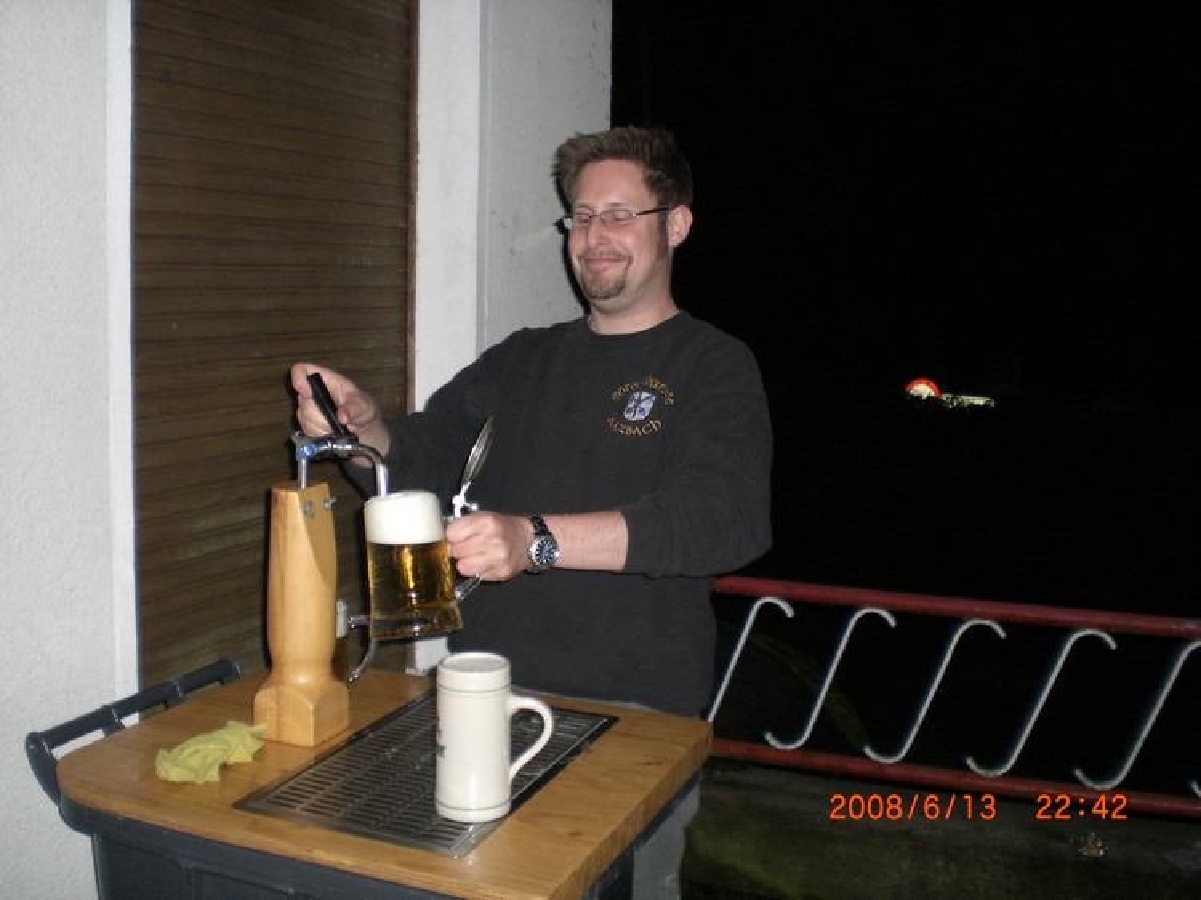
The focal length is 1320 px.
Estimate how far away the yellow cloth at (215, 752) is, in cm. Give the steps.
Edge pixels: (155, 775), (262, 731)
Actual size ≈ 13.6 cm
Size in the image = √((262 - 155)² + (775 - 731)²) = 116 px
Distance from the camera = focal length × actual size / size in the image = 1320 × 13.6 / 116 = 154.8 cm
